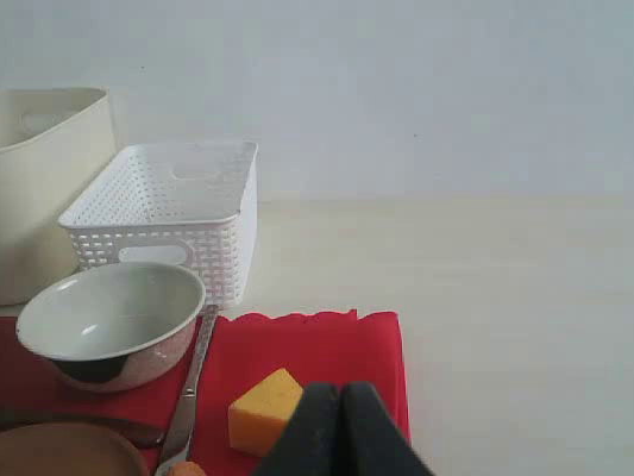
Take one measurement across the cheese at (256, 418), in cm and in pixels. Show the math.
Real size ≈ 5.5 cm
Edges: (236, 449), (287, 371)
Size in the image = √((287 − 236)² + (449 − 371)²) = 93 px
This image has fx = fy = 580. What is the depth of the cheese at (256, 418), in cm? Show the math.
Depth = focal length × real size / size in the image = 580 × 5.5 / 93 = 34.3 cm
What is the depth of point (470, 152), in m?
0.685
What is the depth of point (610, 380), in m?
0.415
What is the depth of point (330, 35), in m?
0.620
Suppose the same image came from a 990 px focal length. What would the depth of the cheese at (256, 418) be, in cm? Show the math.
Depth = focal length × real size / size in the image = 990 × 5.5 / 93 = 58.5 cm
